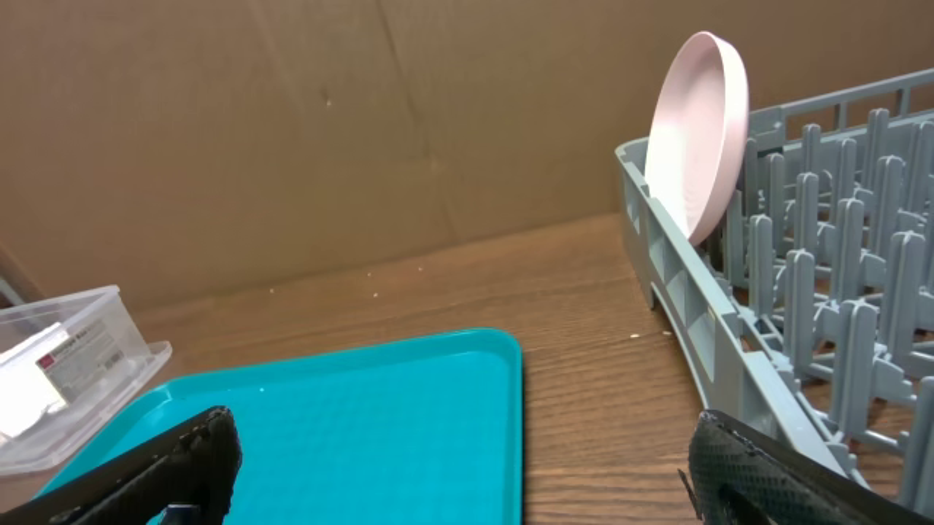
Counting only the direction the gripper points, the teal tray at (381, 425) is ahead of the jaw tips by 216 mm.
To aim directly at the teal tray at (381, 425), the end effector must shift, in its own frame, down.
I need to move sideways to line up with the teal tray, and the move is 66 mm left.
